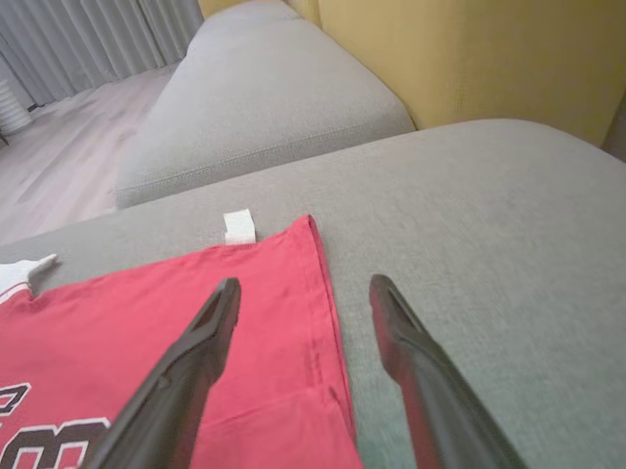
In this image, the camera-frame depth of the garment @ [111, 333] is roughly 22.8 cm.
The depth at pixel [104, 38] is 301.3 cm.
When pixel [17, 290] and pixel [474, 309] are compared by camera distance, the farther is pixel [17, 290].
